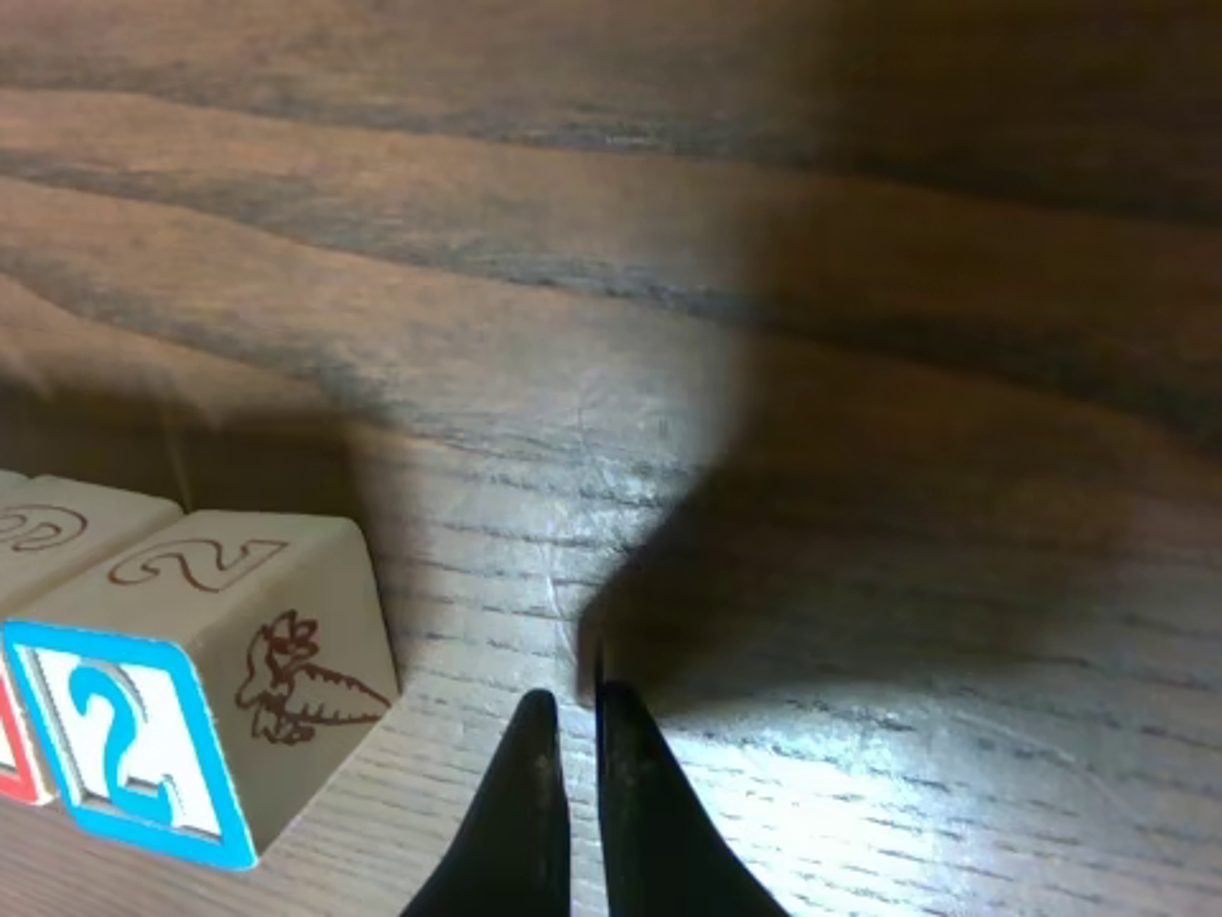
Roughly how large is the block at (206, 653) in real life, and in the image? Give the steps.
True span ≈ 4.0 cm
Opposite edges: (160, 532), (276, 837)
Apparent span = √((276 - 160)² + (837 - 532)²) = 326 px
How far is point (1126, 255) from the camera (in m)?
0.066
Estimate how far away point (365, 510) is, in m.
0.105
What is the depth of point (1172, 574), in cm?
7.2
